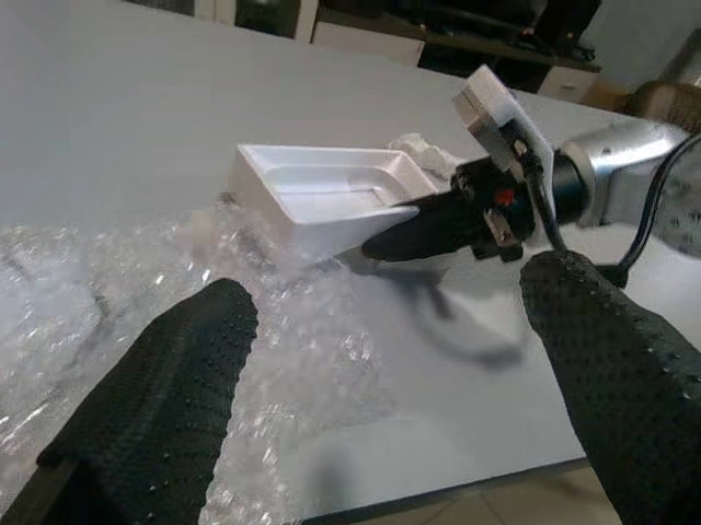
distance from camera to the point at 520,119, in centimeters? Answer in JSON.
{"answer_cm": 23.2}
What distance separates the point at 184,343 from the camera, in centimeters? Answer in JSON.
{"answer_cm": 7.1}
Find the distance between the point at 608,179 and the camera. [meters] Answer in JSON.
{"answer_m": 0.265}
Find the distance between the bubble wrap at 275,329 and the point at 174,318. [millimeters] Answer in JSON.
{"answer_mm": 141}
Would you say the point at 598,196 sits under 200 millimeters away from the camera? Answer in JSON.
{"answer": false}
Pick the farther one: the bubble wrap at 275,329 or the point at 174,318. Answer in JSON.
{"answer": "bubble wrap at 275,329"}
